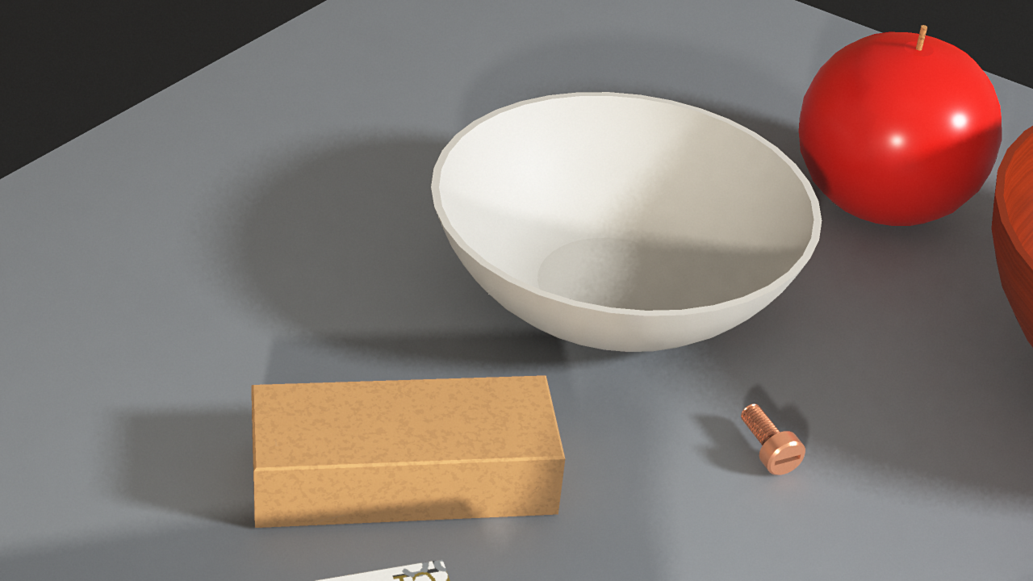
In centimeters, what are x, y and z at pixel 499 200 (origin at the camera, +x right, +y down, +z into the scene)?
(-0.7, -3.6, 70.6)

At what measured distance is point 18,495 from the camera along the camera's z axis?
583mm

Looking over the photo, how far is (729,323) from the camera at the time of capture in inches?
24.82

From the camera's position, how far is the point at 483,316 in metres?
0.677

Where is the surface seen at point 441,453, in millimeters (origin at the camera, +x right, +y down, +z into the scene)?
(-24, 53, 574)

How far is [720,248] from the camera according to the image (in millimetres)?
707

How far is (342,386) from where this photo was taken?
23.50 inches

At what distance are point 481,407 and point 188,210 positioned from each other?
0.617ft

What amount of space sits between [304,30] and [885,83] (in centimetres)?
28.8

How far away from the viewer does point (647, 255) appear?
2.329ft

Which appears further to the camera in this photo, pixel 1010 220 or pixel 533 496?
pixel 1010 220

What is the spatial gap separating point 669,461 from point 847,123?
0.173 m

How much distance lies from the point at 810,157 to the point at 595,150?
0.293ft

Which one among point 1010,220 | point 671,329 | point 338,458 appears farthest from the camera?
point 1010,220

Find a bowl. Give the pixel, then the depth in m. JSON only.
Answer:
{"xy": [624, 218], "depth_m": 0.725}

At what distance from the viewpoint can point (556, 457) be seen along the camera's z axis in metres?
0.578

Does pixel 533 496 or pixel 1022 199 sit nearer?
pixel 533 496

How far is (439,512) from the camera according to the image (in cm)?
58.5
